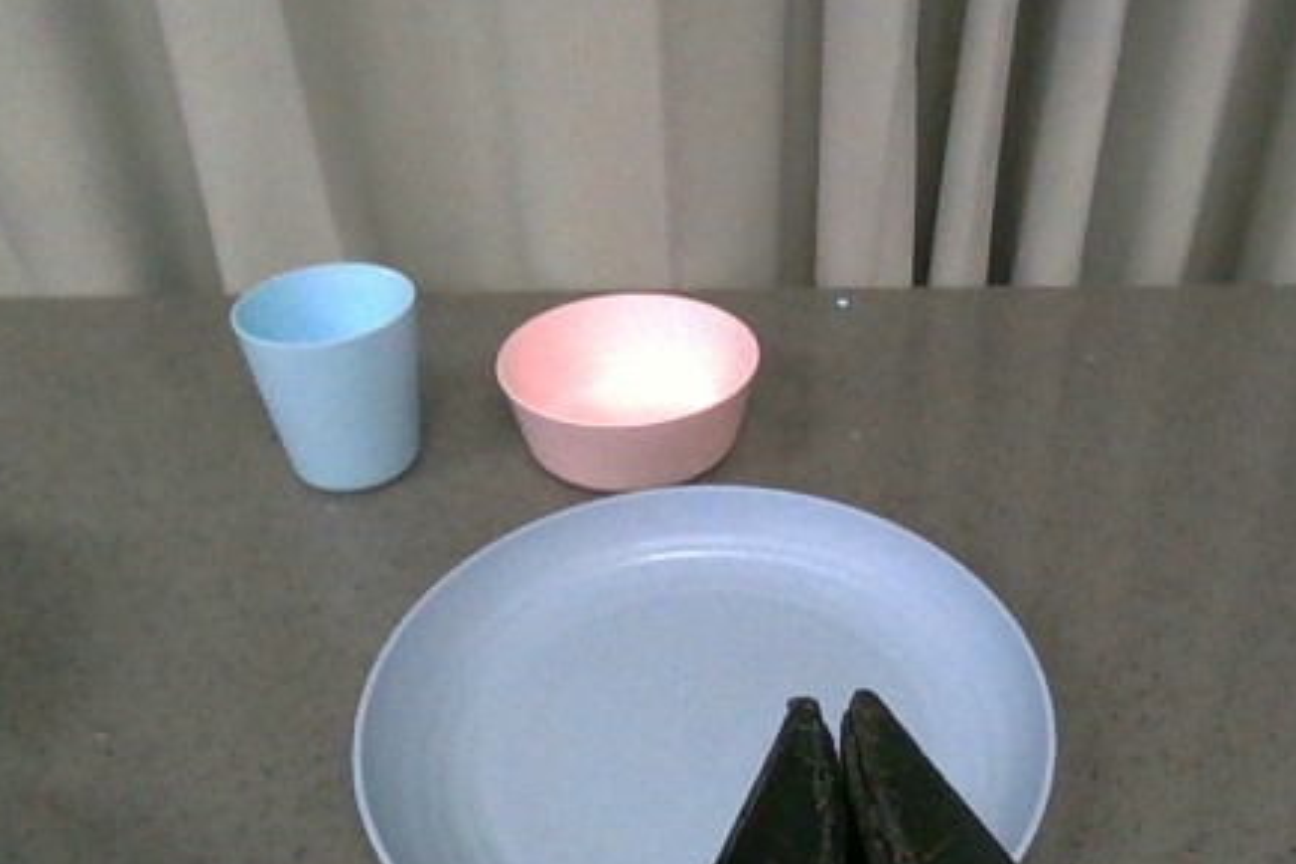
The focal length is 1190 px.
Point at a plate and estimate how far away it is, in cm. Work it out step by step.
Pixel: (573, 701)
Endpoints: (376, 848), (997, 602)
Apparent size = sqrt((997 - 376)**2 + (848 - 602)**2) = 668 px
Actual size ~ 22.0 cm
Distance from the camera = focal length * actual size / apparent size = 1190 * 22.0 / 668 = 39.2 cm
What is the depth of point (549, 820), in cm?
37.2
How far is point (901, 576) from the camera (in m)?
0.447
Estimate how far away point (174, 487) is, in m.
0.537
